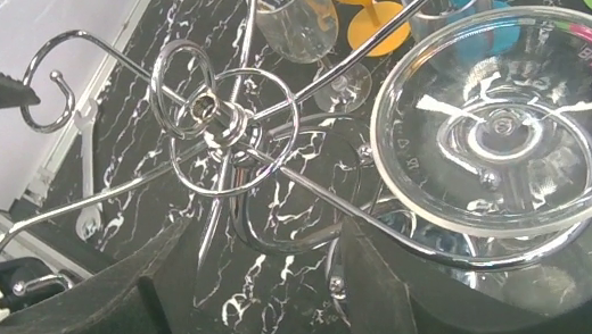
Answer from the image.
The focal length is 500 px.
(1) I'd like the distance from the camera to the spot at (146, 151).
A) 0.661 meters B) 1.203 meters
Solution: A)
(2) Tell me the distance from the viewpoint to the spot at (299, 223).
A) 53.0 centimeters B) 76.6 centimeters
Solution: A)
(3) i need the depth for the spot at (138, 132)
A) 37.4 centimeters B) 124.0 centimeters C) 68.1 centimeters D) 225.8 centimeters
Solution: C)
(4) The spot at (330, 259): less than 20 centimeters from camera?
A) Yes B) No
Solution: B)
